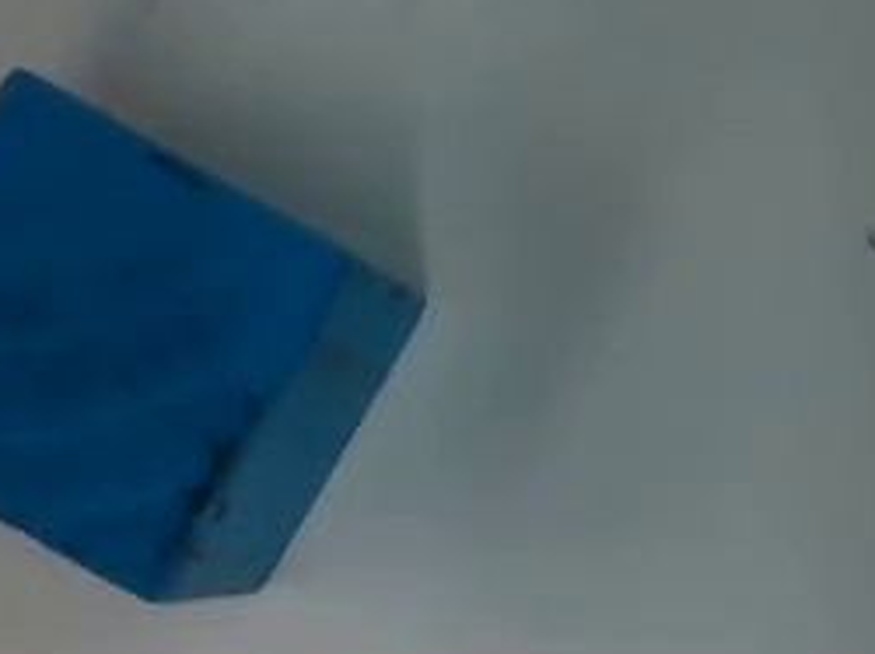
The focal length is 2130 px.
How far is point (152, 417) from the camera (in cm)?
26.0
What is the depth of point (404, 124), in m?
0.313
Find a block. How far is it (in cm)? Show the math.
Location: (110, 347)
Opposite edges: (18, 530), (221, 178)
Span in pixels = √((221 - 18)² + (530 - 178)²) = 406 px
Physical span ≈ 4.9 cm
Depth = focal length × physical span / span in pixels = 2130 × 4.9 / 406 = 25.7 cm
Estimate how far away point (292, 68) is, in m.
0.315
